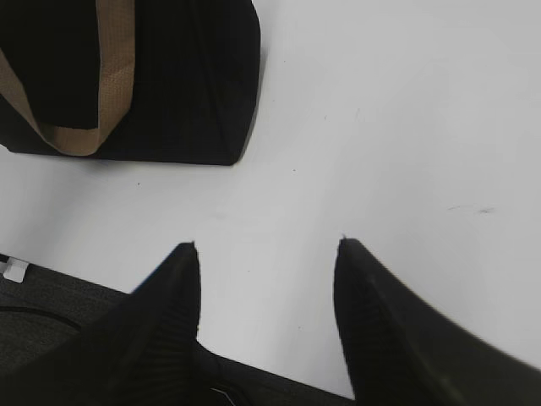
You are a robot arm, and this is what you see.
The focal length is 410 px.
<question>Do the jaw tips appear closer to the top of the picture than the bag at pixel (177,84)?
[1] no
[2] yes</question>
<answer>1</answer>
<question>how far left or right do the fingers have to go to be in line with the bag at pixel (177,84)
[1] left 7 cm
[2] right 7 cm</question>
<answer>1</answer>
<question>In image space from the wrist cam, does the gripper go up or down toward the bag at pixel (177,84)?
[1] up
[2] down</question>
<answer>1</answer>
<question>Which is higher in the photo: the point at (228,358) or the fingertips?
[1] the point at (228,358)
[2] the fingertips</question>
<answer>2</answer>
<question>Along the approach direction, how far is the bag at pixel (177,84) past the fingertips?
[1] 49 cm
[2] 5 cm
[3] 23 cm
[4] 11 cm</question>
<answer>3</answer>
